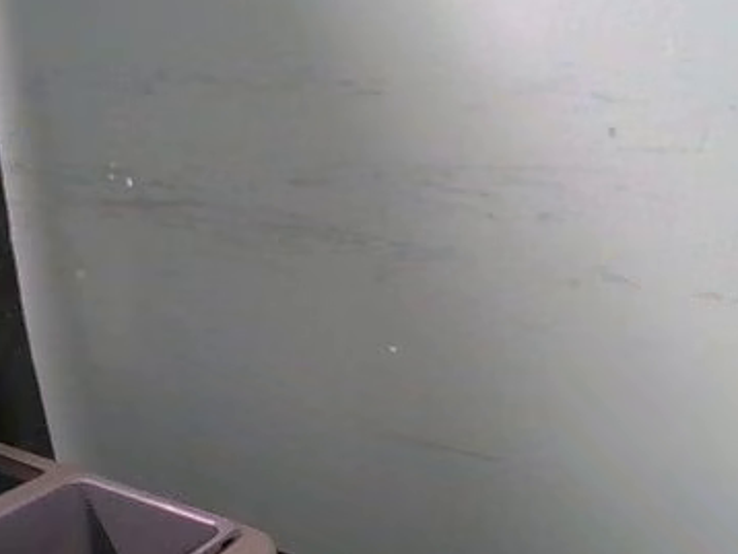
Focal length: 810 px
the point at (x=380, y=392) distance from lens (centimetres):
80
the point at (x=588, y=229) distance to camera (centimetres):
68
camera depth of the point at (x=332, y=73) (centimetres):
75
distance from camera to the point at (x=370, y=520) (centimetres):
84
the point at (x=433, y=330)–the point at (x=332, y=73) distance (centimetres):
25
the point at (x=341, y=406) depth (centimetres):
83
range to the point at (x=433, y=330) (centimetres):
76
camera-to-point at (x=242, y=62) distance (centimetres):
79
